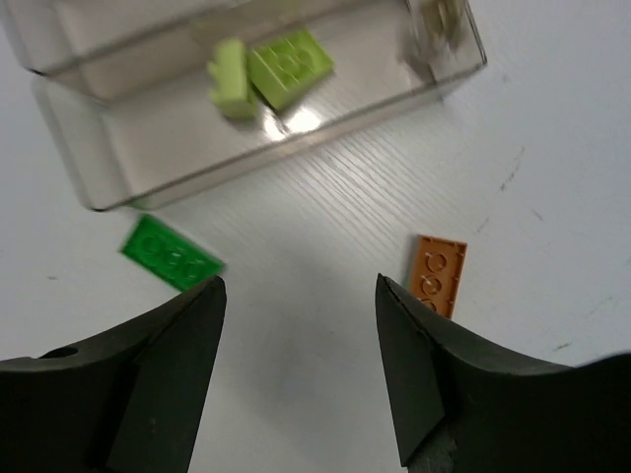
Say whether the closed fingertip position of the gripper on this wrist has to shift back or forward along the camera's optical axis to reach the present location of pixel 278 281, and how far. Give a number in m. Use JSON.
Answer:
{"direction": "forward", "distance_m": 0.124}

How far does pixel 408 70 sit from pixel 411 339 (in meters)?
0.220

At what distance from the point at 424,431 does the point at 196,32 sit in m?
0.224

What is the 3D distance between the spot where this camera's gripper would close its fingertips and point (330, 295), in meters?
0.128

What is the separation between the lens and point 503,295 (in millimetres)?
274

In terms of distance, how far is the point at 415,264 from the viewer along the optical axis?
0.253 m

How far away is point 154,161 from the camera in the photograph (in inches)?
10.47

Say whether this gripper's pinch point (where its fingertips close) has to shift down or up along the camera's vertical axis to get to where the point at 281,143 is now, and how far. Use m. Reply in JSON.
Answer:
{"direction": "up", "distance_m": 0.070}

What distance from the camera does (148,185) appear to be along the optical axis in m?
0.267

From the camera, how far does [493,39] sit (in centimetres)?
26.0

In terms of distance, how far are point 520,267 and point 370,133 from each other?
142 millimetres

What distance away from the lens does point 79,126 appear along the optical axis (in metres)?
0.240

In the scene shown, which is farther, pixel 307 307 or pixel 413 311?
pixel 307 307

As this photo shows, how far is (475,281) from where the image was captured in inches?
10.77

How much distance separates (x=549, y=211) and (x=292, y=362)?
211 millimetres

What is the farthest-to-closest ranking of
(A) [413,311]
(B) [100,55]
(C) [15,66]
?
1. (C) [15,66]
2. (B) [100,55]
3. (A) [413,311]

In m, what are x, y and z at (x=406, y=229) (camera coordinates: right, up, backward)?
(0.064, 0.009, -0.271)

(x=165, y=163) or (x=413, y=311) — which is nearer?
(x=413, y=311)

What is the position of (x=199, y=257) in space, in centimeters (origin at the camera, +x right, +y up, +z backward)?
(-7.9, -1.1, -26.3)

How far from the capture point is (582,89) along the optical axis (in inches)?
10.33

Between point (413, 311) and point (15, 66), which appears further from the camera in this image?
point (15, 66)

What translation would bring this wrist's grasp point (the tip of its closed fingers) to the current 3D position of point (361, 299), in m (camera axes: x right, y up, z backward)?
(0.039, -0.024, -0.125)

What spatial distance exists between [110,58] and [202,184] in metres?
0.090

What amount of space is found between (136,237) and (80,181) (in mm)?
58

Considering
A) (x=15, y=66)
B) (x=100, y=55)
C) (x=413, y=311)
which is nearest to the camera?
(x=413, y=311)

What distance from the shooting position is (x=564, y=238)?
0.271 m

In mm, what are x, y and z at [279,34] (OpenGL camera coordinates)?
(-24, 139, -256)
